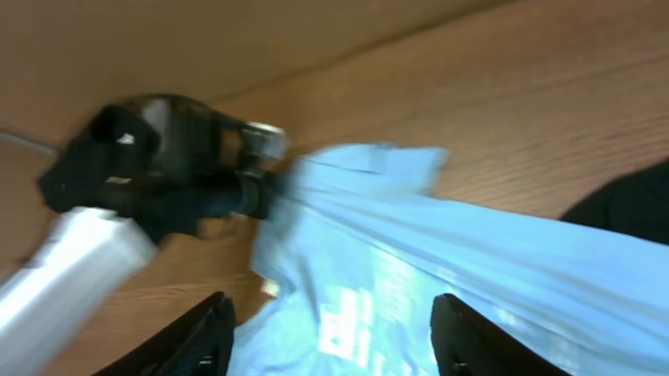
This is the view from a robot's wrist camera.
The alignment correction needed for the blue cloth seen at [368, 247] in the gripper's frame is 5.2 centimetres to the right and 21.7 centimetres down.
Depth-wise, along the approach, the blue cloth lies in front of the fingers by 34.6 centimetres.
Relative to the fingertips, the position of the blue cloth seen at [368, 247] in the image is higher.
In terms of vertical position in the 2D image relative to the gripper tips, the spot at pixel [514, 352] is further down.
